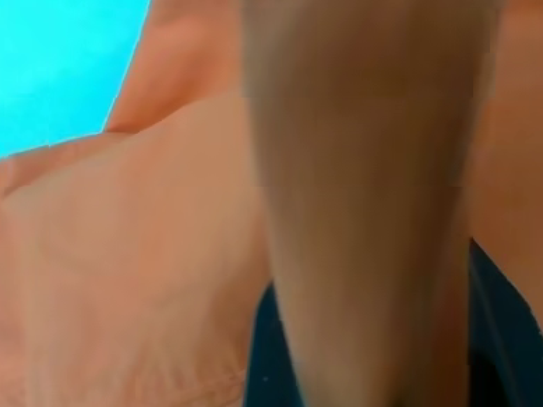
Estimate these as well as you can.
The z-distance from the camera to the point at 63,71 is 23 centimetres.
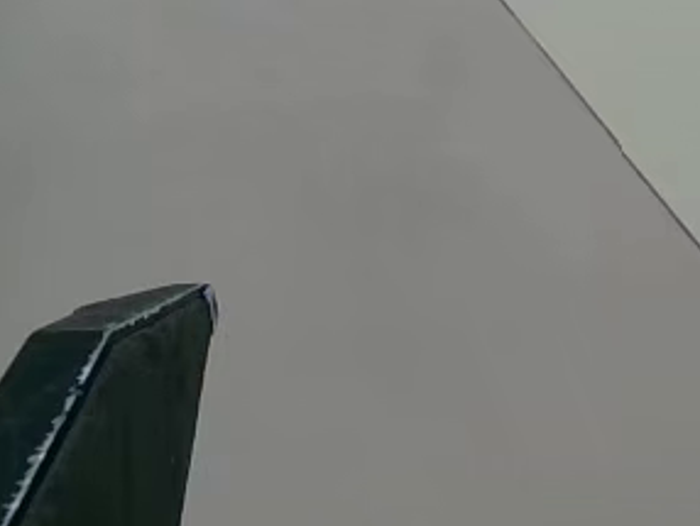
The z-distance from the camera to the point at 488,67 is 42 centimetres.
